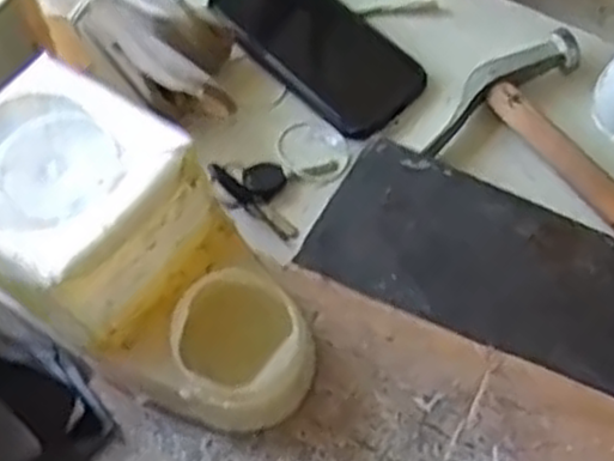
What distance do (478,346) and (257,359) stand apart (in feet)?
0.42

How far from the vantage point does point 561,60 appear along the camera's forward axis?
623 millimetres

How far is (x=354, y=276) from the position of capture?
55.4 cm

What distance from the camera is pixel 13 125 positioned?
48.3cm

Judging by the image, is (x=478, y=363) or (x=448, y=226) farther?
(x=448, y=226)

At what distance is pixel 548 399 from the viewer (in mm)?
496

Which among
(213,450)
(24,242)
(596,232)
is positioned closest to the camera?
(24,242)

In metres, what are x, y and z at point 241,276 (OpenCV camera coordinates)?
(-0.036, 0.025, 0.497)

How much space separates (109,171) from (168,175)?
0.03 metres

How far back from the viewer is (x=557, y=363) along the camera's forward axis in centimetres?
51.2

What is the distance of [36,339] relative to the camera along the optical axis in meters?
0.54

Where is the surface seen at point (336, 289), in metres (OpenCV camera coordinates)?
(0.018, 0.036, 0.542)

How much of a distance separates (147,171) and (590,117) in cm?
32.9

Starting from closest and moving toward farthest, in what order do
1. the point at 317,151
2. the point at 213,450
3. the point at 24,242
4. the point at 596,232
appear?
the point at 24,242
the point at 213,450
the point at 596,232
the point at 317,151

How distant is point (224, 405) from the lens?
1.542 ft

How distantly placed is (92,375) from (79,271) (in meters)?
0.11

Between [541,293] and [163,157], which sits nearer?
[163,157]

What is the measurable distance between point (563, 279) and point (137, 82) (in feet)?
1.02

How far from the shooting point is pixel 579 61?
2.070 ft

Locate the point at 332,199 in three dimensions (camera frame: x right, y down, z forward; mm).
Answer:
(16, -20, 579)

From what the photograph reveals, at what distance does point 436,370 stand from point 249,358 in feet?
0.35

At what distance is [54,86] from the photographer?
1.611 feet

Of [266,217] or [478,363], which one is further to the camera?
[266,217]
